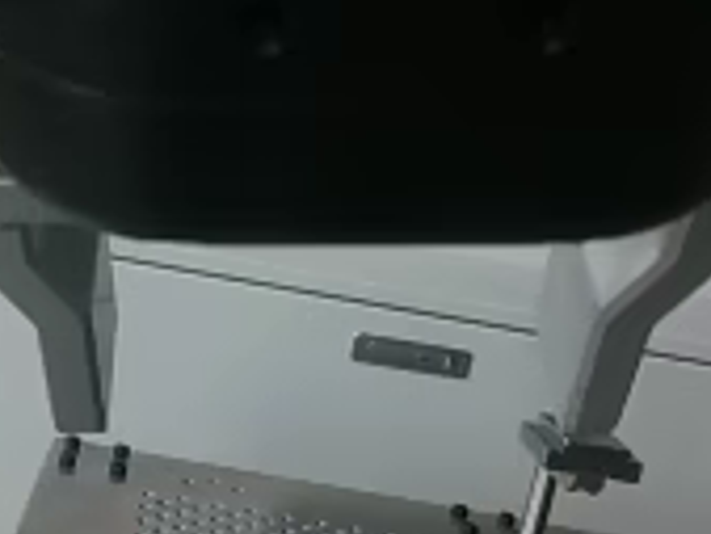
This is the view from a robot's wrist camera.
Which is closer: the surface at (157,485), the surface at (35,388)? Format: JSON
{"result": "surface at (157,485)"}
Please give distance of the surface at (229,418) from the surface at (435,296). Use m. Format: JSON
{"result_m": 0.24}
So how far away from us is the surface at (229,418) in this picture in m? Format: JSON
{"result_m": 1.24}
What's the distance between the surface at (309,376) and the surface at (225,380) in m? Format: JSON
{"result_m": 0.08}
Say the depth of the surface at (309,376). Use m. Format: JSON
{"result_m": 1.24}
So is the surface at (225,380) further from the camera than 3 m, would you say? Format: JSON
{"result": false}
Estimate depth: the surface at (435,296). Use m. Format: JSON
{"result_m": 1.27}
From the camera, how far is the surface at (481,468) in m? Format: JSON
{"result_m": 1.27}
